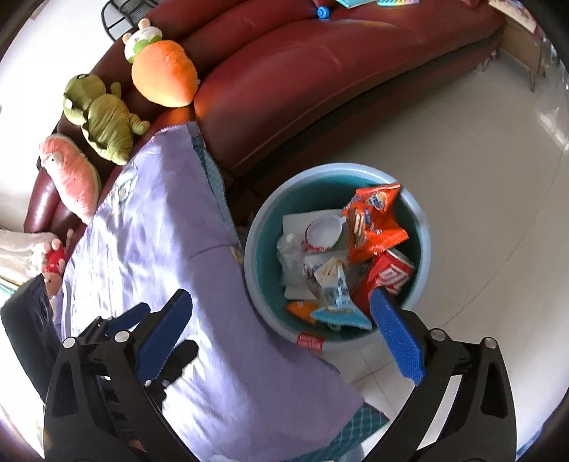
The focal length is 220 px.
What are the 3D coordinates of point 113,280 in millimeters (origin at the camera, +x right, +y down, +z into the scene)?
(-333, 102, 332)

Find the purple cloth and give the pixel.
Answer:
(160, 231)

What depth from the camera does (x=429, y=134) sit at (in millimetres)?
650

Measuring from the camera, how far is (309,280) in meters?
0.281

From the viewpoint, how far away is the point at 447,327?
0.445 m

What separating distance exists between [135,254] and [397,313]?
1.230 ft

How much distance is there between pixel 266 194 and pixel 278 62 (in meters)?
0.405

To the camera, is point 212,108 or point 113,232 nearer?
point 113,232

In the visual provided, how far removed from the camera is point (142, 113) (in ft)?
2.235

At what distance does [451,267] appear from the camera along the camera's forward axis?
49.9 cm

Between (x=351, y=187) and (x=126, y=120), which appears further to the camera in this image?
(x=126, y=120)

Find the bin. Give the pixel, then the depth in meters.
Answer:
(256,248), 0.297 meters

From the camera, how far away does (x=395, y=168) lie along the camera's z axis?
0.674 m

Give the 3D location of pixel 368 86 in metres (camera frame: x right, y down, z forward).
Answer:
(0.232, -0.381, 0.461)

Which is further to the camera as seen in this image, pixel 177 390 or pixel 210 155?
pixel 210 155

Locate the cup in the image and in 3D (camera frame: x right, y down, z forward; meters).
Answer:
(325, 234), at (0.059, 0.006, 0.286)

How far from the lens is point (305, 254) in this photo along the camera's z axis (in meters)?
0.288

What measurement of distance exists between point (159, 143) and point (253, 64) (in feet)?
1.193

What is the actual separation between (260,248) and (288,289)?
75mm

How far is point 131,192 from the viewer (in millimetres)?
413
